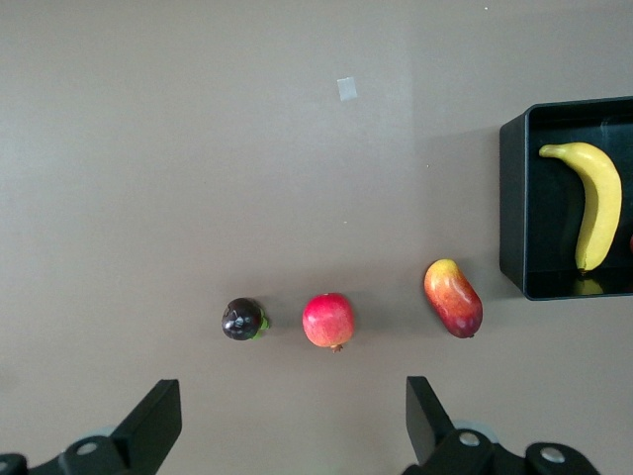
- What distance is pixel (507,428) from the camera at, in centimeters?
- approx. 61.8 cm
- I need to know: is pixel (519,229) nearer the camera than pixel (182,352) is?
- yes
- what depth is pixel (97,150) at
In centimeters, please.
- approx. 58.0 cm
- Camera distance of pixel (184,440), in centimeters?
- approx. 65.3 cm
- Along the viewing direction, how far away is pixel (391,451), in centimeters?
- approx. 63.5 cm
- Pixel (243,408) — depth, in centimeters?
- approx. 63.7 cm
